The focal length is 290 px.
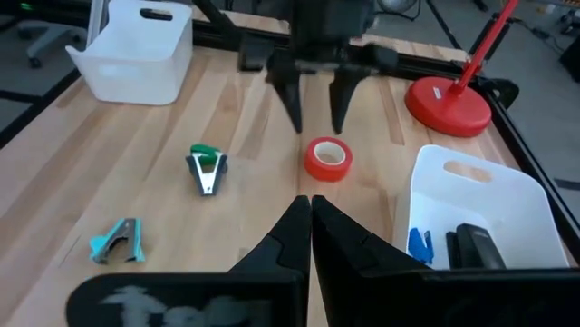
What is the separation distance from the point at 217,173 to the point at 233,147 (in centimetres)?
6.7

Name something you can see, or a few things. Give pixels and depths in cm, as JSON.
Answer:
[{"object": "red tape", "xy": [327, 158], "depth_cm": 41.3}]

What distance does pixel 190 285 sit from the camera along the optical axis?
3.5 cm

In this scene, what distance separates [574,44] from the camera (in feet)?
9.176

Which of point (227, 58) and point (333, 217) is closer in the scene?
point (333, 217)

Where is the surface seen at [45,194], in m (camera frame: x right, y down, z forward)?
(-0.271, 0.035, 0.327)

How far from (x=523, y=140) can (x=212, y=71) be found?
54.8cm

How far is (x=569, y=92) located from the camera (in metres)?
2.535

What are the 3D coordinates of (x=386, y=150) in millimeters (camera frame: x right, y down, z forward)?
(151, -20, 450)

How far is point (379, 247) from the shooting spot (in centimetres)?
6.7

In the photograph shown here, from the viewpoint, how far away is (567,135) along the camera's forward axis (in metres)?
2.095

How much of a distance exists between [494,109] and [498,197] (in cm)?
27.2

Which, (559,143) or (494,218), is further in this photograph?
(559,143)

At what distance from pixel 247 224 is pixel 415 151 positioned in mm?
286

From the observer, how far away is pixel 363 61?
1.114 feet

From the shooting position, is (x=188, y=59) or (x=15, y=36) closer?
(x=188, y=59)

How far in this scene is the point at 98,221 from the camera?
1.033 feet

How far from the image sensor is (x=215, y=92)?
0.494m
